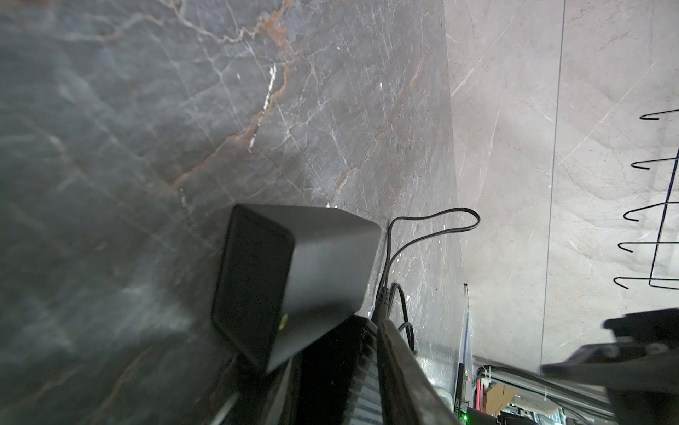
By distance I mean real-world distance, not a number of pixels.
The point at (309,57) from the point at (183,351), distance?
113 millimeters
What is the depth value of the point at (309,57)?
109 millimeters
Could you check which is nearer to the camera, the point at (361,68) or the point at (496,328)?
the point at (361,68)
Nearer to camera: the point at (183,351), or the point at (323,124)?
the point at (183,351)
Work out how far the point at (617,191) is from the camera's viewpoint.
457 millimeters
